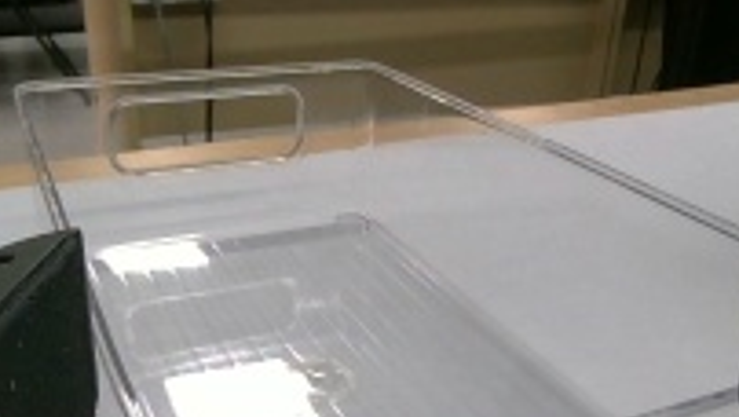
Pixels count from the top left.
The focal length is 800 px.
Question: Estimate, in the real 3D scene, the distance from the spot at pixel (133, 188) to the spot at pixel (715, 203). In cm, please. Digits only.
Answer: 32.4

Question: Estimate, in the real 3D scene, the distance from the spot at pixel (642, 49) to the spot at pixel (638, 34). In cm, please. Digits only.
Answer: 3.4

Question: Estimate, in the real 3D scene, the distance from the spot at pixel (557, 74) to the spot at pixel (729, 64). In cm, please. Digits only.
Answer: 73.3

